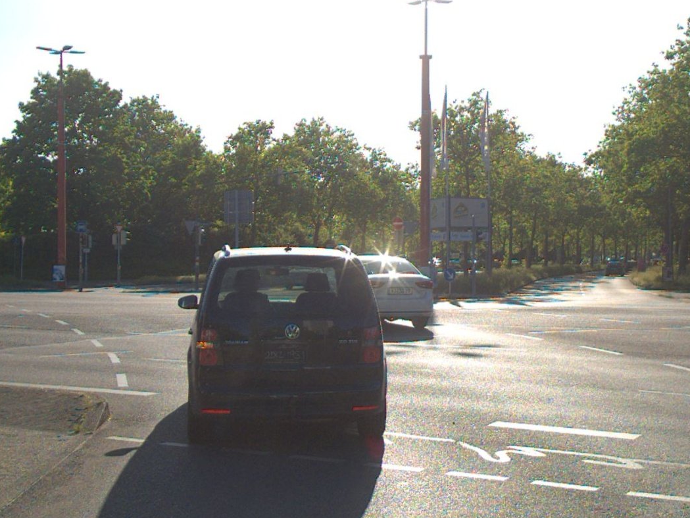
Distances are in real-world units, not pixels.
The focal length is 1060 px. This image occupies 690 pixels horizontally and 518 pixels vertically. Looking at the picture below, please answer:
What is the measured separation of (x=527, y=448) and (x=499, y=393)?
3.24m

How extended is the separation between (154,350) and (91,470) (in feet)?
33.2

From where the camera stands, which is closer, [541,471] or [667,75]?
[541,471]

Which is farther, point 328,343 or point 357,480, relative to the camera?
point 328,343

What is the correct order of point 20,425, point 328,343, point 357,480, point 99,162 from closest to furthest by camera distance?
point 357,480 → point 328,343 → point 20,425 → point 99,162

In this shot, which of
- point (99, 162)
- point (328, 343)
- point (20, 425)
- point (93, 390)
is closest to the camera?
point (328, 343)

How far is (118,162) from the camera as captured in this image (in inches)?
2856

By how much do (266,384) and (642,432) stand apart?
3.59 metres

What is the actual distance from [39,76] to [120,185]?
9.48m

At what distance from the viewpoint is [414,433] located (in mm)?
9652

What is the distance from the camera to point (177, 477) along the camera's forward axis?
7561 millimetres

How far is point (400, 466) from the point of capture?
798cm

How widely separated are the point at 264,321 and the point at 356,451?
50.7 inches

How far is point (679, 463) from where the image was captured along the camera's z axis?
815 centimetres

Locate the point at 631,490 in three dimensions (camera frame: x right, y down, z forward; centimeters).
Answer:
(198, 152, 723)

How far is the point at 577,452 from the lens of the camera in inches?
342

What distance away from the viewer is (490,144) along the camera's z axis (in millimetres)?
56656

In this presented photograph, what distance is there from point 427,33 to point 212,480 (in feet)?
135

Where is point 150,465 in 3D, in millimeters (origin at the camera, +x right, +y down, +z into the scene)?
(-1463, 1488, 8166)

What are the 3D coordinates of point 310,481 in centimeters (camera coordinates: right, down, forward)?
(-24, 148, 746)

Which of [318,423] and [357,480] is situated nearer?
[357,480]

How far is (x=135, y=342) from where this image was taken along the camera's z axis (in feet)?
64.7

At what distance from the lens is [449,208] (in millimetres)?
54775
